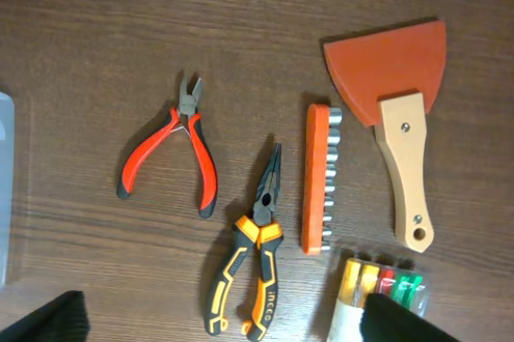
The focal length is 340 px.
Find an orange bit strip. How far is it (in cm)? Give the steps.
Pixel: (319, 176)
Endpoints: (311, 254), (325, 105)
Apparent span = sqrt((325 - 311)**2 + (254 - 105)**2) = 150 px
Real span ~ 12.0 cm
Distance = focal length * real span / apparent span = 340 * 12.0 / 150 = 27.2 cm
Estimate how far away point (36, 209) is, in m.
0.276
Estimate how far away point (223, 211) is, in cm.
28.3
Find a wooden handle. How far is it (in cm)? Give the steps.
Pixel: (395, 115)
Endpoints: (397, 98), (414, 250)
Apparent span = sqrt((414 - 397)**2 + (250 - 98)**2) = 153 px
Real span ~ 12.6 cm
Distance = focal length * real span / apparent span = 340 * 12.6 / 153 = 28.0 cm
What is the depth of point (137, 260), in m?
0.285
